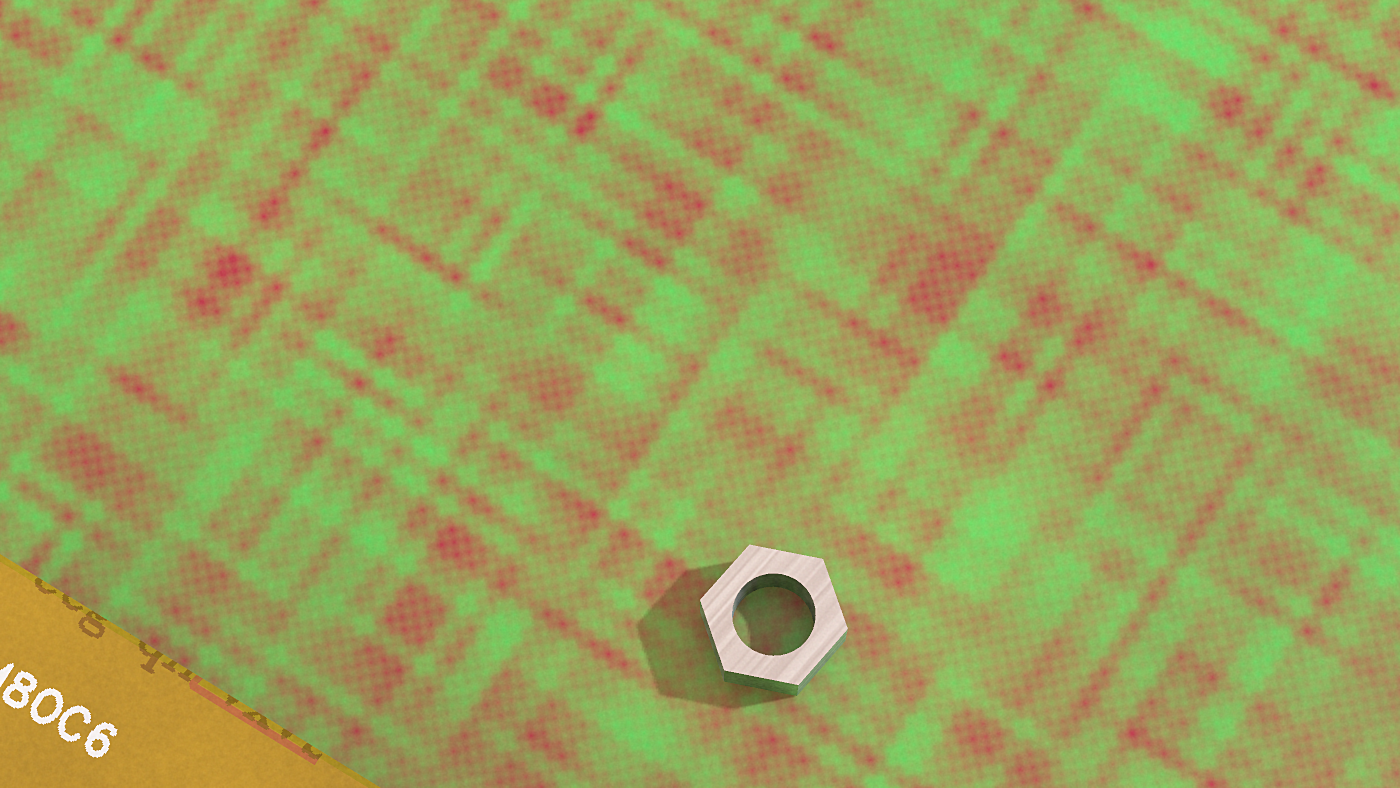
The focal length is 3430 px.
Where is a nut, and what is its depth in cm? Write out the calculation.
Pixel: (794, 579)
Edges: (700, 606), (846, 634)
Span in the image = sqrt((846 - 700)^2 + (634 - 606)^2) = 149 px
Physical span: about 1.8 cm
Distance = focal length * physical span / span in the image = 3430 * 1.8 / 149 = 41.4 cm
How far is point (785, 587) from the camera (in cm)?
43.0
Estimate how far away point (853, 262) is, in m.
0.442
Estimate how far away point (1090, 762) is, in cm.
42.5
